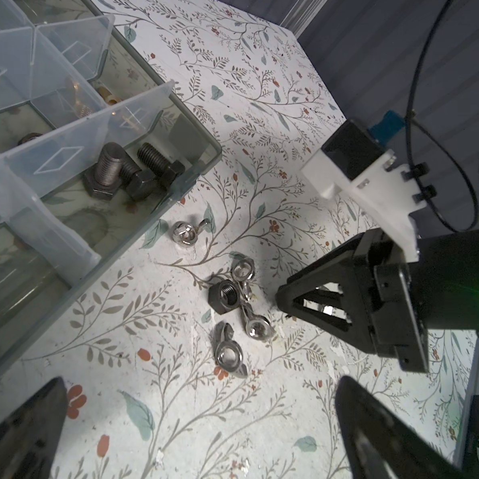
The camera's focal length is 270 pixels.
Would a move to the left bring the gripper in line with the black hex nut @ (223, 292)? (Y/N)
N
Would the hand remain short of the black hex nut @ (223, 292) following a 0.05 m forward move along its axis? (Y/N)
Y
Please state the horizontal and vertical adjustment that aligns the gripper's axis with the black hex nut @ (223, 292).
right 0.019 m, down 0.054 m
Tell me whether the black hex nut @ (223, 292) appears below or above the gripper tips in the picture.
above
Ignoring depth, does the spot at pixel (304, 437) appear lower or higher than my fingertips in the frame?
lower
